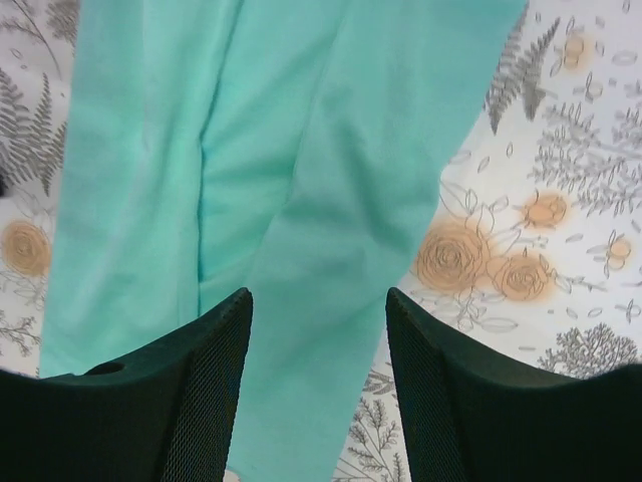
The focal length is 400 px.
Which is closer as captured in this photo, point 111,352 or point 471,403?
point 471,403

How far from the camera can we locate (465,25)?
0.20 m

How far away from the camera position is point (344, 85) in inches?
8.51

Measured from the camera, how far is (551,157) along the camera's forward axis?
0.21 meters

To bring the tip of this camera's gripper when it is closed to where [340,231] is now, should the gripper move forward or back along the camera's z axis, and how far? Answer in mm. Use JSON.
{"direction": "forward", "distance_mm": 86}

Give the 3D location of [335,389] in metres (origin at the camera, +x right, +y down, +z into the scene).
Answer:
(0.009, 0.091, 0.249)

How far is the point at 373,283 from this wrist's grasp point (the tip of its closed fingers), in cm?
9.0

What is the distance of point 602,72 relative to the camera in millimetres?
198

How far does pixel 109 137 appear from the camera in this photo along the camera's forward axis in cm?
24.8

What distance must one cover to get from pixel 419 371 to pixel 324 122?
6.42 inches

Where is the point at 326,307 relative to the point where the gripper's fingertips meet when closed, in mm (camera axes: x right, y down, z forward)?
(4, 18, 89)

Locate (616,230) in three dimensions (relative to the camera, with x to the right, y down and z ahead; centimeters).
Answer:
(15.9, -0.8, 21.0)

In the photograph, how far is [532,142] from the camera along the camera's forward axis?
0.21 m

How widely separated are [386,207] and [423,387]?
0.14 metres

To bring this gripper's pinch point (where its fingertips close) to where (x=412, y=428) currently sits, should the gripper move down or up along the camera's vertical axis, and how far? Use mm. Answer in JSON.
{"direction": "down", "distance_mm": 30}

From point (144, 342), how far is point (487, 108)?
0.827ft

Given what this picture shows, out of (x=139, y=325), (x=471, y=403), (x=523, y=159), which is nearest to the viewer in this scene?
(x=471, y=403)

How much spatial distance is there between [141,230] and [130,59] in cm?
10.5

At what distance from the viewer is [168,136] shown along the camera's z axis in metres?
0.24

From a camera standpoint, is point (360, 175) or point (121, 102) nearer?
point (360, 175)

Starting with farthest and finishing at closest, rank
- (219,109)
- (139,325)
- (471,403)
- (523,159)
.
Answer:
(139,325) > (219,109) > (523,159) > (471,403)

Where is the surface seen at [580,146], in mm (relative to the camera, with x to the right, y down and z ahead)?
(137, -52, 206)

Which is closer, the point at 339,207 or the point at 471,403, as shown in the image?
the point at 471,403

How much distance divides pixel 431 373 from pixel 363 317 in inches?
5.86

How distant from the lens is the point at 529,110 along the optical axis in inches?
8.14

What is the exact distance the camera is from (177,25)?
22.6 cm
